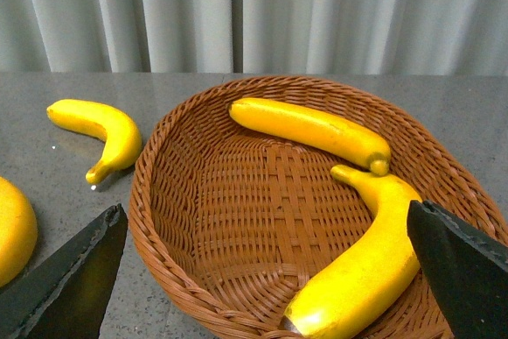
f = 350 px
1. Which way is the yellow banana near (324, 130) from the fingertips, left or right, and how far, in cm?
9 cm right
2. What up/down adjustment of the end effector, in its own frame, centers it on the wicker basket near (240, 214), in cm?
15 cm down
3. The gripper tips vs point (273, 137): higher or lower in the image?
lower
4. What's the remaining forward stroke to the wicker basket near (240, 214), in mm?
158 mm
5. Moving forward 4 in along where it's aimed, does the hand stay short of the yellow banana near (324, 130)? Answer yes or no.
yes
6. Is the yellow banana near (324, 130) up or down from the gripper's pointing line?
down
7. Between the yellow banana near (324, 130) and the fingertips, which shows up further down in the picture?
the fingertips
